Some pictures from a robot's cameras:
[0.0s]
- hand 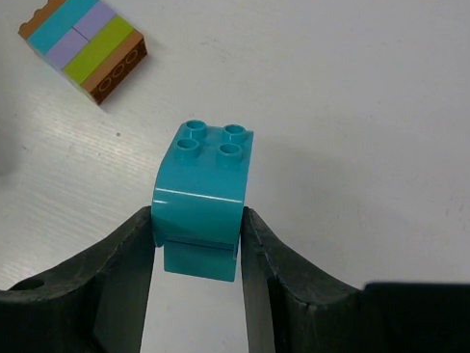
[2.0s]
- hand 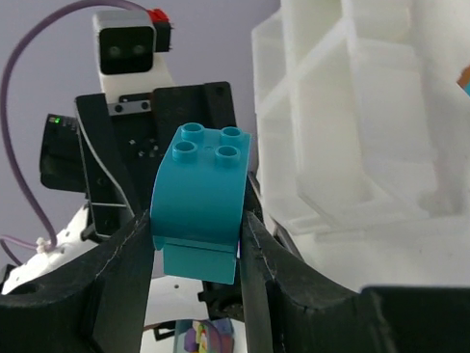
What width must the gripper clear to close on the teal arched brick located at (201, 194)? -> approx. 3.2 centimetres
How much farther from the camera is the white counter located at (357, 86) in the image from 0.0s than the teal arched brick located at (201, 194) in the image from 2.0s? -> 19.6 centimetres
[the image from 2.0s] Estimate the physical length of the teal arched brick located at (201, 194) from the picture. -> approx. 6.2 centimetres
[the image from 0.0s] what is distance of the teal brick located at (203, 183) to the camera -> approx. 14.0 centimetres
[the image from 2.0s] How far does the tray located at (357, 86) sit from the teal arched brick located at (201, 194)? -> approx. 24.8 centimetres
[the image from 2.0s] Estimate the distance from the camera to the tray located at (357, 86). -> approx. 32.8 centimetres
